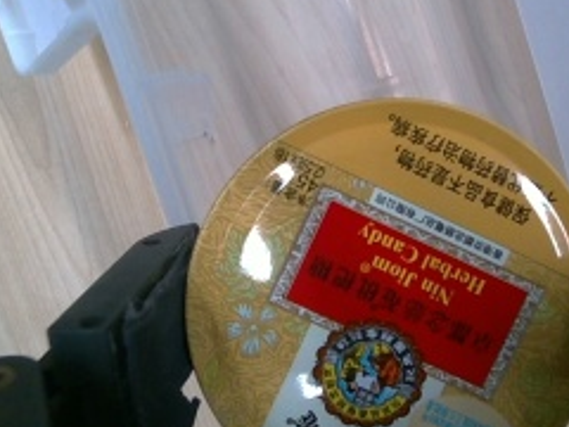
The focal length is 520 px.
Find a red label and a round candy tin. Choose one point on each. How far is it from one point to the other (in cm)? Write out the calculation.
Red label: at (375, 276), depth ≈ 8.1 cm
Round candy tin: at (397, 302), depth ≈ 8.1 cm
Difference in the image plane ≈ 0.5 cm
Depth difference = 8.1 - 8.1 = 0.0 cm
Distance = sqrt(difference in the image plane^2 + depth difference^2) = sqrt(0.5^2 + 0.0^2) = 0.5 cm
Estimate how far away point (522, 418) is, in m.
0.083
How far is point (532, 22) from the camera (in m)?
0.273
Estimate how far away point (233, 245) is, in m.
0.081
